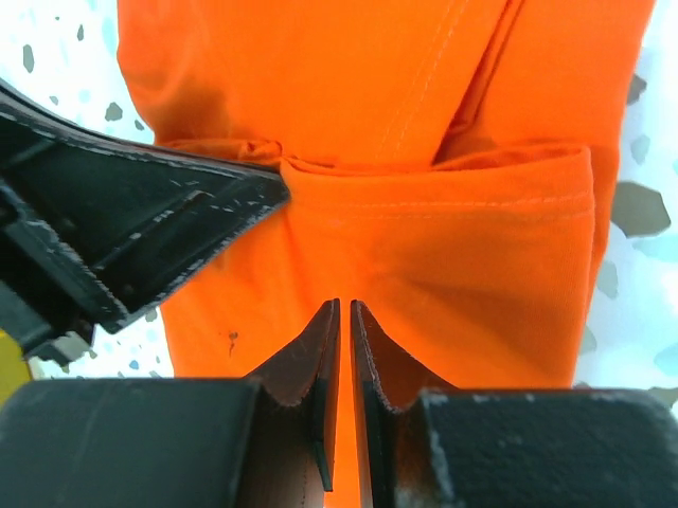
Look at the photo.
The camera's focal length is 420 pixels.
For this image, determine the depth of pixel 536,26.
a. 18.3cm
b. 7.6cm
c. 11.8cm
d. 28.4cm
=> c
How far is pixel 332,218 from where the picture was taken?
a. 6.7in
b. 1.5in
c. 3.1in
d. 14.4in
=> a
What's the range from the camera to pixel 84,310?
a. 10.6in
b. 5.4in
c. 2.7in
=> b
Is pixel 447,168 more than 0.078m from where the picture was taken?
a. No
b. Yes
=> b
